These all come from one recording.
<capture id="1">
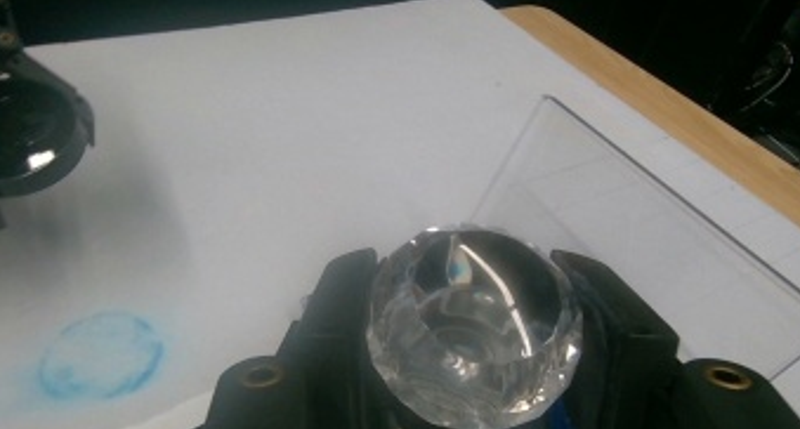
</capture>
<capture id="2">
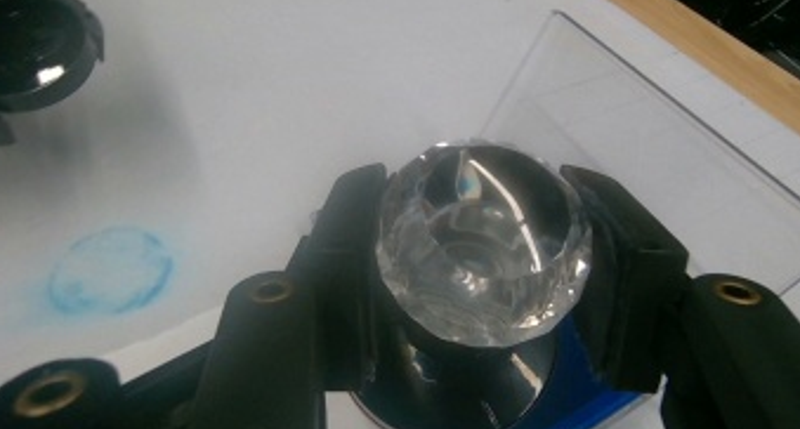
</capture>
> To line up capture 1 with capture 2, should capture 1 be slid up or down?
Up.
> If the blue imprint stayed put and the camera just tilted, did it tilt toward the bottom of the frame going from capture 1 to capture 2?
Yes.
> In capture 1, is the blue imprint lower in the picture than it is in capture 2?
Yes.
